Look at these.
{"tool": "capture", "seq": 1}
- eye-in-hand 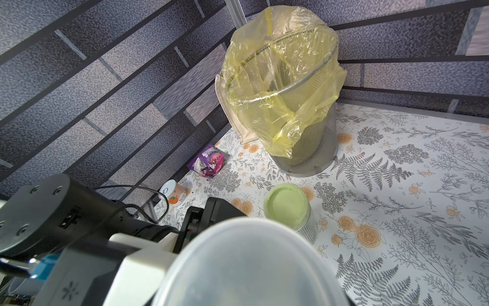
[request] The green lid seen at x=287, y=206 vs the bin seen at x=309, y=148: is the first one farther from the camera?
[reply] Nope.
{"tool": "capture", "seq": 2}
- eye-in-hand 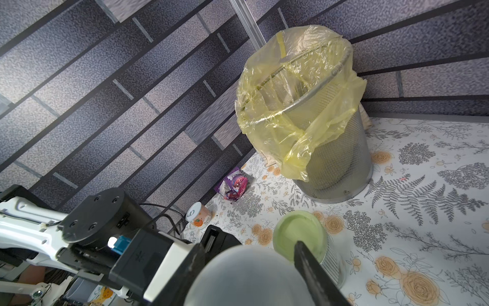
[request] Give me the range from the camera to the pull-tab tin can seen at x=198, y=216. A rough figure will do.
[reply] Around 61 cm.
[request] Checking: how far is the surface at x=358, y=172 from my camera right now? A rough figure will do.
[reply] Around 37 cm.
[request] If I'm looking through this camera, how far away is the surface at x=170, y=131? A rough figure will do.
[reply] Around 65 cm.
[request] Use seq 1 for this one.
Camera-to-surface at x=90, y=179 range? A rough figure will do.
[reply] Around 57 cm.
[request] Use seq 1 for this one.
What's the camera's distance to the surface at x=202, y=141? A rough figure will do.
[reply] Around 78 cm.
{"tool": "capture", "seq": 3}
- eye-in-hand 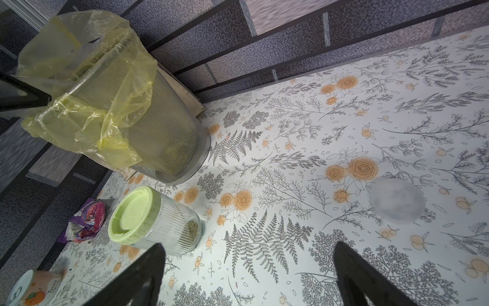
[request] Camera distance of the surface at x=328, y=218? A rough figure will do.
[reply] Around 26 cm.
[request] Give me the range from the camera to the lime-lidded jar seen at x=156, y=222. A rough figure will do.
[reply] Around 25 cm.
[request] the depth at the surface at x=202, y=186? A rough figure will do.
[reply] Around 42 cm.
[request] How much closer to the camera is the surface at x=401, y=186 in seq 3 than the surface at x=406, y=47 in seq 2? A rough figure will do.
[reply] 15 cm.
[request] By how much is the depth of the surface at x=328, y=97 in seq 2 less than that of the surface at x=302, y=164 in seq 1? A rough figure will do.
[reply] 19 cm.
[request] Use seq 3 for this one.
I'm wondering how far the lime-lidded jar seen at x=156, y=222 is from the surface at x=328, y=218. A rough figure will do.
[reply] Around 26 cm.
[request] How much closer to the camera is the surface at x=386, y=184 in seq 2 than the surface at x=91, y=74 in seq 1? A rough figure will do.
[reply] 12 cm.
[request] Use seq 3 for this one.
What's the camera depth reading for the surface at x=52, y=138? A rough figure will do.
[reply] Around 27 cm.
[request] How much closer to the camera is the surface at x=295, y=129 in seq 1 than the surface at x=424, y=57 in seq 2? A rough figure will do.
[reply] 8 cm.
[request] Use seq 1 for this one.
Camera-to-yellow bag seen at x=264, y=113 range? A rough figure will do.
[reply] Around 31 cm.
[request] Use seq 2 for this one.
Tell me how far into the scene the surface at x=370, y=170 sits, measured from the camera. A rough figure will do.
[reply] Around 39 cm.
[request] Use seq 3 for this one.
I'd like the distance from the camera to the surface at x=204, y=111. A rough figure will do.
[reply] Around 60 cm.
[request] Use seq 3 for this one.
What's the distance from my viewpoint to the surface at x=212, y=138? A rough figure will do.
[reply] Around 50 cm.
